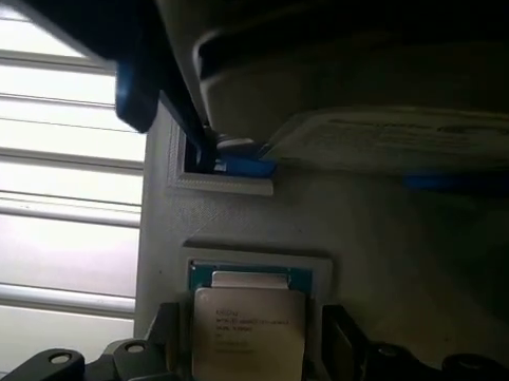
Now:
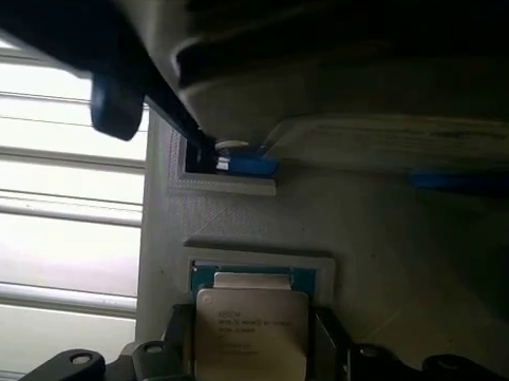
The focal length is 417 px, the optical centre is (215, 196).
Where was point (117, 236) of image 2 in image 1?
[113, 237]
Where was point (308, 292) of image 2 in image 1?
[305, 292]
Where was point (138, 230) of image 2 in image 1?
[136, 231]
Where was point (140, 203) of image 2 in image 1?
[139, 203]
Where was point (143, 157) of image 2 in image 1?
[141, 158]
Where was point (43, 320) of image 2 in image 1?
[42, 320]
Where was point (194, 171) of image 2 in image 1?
[193, 171]
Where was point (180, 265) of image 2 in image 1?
[178, 265]
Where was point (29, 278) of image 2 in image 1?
[27, 278]
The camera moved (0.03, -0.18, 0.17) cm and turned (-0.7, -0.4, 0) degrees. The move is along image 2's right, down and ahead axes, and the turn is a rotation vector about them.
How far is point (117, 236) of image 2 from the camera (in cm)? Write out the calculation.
Same point in image 1: (113, 237)
Lens distortion: small
Without the rotation = (113, 237) rotated by (0.7, 0.4, 0) degrees = (116, 232)
Disparity in y = 232 - 236 = -4 px, too small to triangulate
Estimated depth ≈ 17.3 cm
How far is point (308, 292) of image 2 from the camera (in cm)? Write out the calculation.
Same point in image 1: (305, 292)
Lens distortion: small
Without the rotation = (305, 292) rotated by (0.7, 0.4, 0) degrees = (308, 287)
Disparity in y = 287 - 292 = -5 px, too small to triangulate
Estimated depth ≈ 15.5 cm
